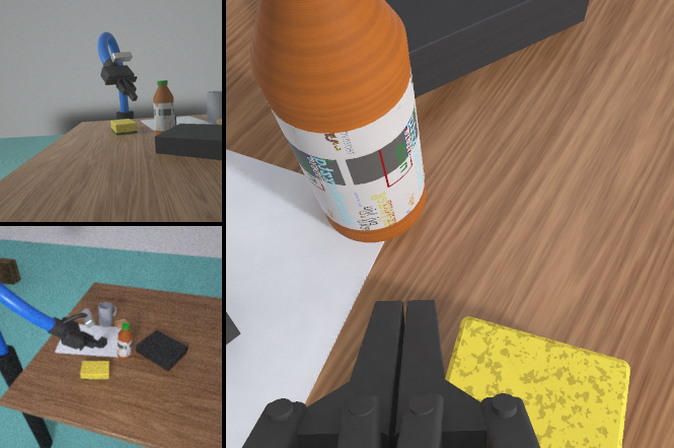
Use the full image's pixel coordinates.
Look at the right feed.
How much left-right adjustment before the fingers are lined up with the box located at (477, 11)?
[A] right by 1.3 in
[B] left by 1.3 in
[A]
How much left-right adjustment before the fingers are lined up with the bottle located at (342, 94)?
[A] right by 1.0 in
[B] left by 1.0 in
[B]
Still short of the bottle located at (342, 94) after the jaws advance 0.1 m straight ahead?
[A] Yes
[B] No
[B]
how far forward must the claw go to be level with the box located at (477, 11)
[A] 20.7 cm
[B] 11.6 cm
[A]
